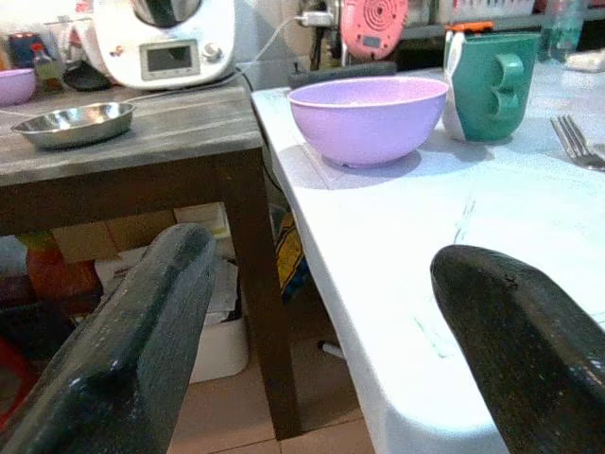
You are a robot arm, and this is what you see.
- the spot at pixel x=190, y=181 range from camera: 53.3 centimetres
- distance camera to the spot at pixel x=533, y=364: 6.5 centimetres
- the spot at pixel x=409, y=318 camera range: 18.8 centimetres
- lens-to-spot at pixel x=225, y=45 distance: 82.9 centimetres
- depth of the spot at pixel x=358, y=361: 18.4 centimetres
